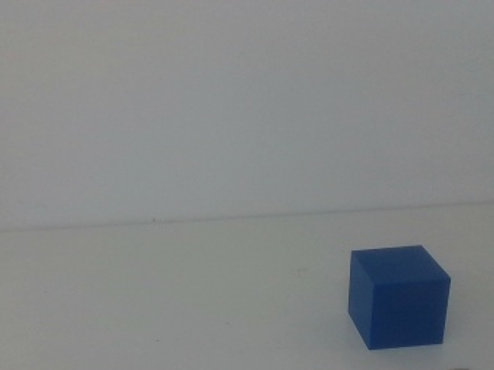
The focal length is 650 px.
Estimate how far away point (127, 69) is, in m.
0.568
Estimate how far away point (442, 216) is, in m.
0.630
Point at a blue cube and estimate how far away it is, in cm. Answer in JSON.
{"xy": [399, 281], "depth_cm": 42.1}
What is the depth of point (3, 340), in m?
0.468
